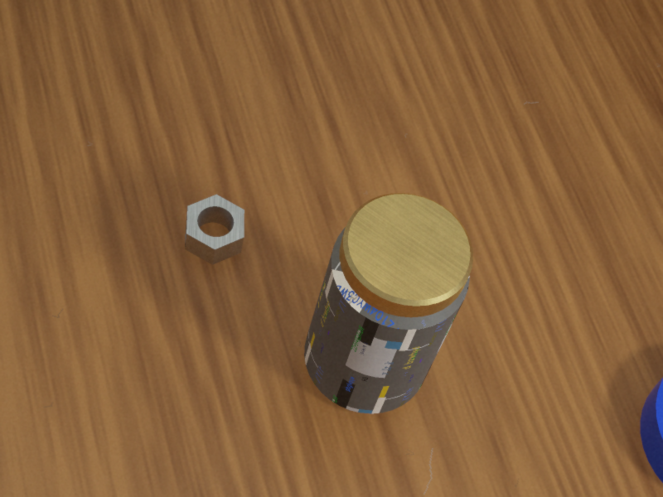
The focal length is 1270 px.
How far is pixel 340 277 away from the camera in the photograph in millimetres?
607

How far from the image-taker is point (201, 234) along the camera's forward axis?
0.71 meters

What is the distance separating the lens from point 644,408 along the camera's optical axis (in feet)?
2.33

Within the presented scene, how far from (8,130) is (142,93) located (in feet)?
0.27

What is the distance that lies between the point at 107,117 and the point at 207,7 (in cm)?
11.0

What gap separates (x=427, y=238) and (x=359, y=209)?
35mm

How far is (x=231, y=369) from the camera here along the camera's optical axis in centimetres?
68.8

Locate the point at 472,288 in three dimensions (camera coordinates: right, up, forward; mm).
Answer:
(82, -23, 740)

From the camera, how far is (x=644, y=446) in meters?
0.70

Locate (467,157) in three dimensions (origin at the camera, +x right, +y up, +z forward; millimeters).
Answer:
(85, 56, 790)

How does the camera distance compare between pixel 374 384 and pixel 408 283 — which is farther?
pixel 374 384

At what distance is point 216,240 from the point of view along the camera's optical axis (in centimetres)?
71.0

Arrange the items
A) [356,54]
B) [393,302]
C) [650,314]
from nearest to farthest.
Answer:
1. [393,302]
2. [650,314]
3. [356,54]

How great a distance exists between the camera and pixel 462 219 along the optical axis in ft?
2.51

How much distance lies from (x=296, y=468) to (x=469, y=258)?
0.496ft

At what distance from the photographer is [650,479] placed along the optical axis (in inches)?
27.27

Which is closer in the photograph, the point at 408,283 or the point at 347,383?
the point at 408,283
